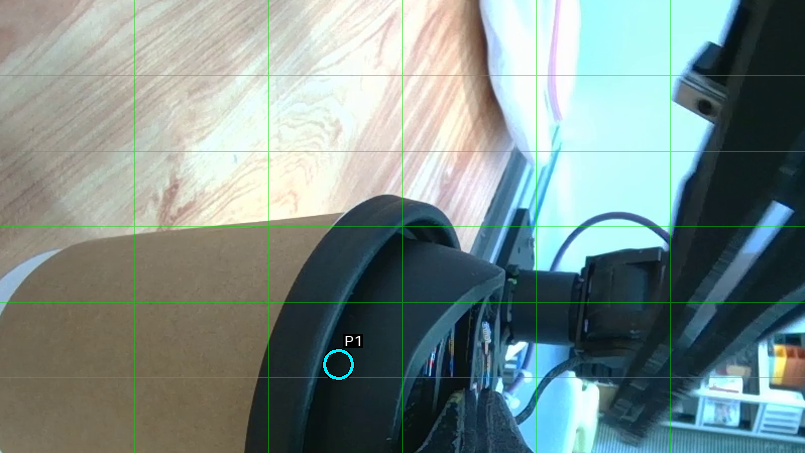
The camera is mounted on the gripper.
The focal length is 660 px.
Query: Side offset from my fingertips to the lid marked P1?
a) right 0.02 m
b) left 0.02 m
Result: b) left 0.02 m
